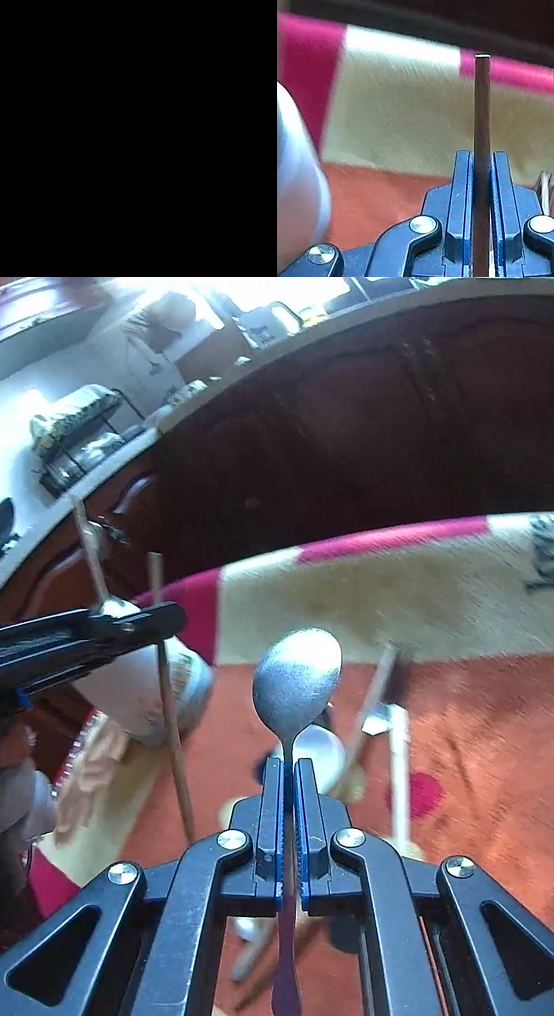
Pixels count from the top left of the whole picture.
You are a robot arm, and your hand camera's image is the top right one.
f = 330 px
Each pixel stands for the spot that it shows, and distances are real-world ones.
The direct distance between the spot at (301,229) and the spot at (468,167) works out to 4 in.
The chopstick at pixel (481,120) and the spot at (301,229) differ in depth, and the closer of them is the chopstick at pixel (481,120).
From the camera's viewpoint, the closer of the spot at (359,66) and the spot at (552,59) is the spot at (359,66).
